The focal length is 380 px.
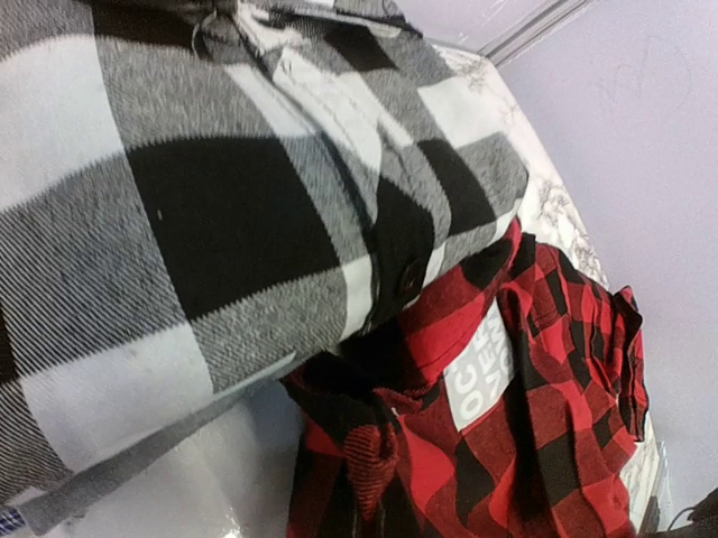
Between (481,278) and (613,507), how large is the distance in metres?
0.18

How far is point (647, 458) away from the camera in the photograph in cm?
41.5

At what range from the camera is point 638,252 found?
46.3 cm

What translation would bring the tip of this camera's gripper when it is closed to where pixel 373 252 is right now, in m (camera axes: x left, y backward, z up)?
(-0.001, -0.003, 0.059)

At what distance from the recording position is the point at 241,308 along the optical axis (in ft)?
0.24

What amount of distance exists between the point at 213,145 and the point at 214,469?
13.0 centimetres

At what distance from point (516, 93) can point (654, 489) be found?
67.4 cm

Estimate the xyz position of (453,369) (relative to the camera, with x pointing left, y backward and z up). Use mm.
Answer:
(-41, -172, -44)

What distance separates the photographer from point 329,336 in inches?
3.93

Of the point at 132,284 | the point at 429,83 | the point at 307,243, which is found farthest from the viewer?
the point at 429,83

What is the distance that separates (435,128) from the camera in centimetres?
13.1

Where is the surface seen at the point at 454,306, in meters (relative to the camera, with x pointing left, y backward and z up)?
(-0.034, -0.143, -0.011)

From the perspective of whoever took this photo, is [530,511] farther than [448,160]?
Yes

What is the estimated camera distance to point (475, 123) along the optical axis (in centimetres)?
15.9

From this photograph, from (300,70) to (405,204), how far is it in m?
0.05

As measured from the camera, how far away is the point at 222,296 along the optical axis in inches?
2.81

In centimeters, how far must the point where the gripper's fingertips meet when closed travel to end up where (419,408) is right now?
6.3

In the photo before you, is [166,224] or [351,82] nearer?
[166,224]

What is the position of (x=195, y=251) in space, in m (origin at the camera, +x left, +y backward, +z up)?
(0.033, -0.068, 0.005)

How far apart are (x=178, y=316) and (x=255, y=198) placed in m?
0.03

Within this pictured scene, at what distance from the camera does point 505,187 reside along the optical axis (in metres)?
0.16

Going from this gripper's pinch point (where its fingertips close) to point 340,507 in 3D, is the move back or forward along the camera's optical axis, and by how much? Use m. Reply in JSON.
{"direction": "back", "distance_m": 0.026}

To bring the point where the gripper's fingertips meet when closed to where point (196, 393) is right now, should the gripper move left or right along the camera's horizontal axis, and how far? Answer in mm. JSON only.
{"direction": "left", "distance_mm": 38}

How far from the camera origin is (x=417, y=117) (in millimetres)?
125

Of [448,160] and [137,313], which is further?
[448,160]

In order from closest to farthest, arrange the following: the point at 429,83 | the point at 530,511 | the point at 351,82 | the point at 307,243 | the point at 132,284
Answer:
the point at 132,284, the point at 307,243, the point at 351,82, the point at 429,83, the point at 530,511

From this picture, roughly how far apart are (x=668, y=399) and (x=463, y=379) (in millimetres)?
566
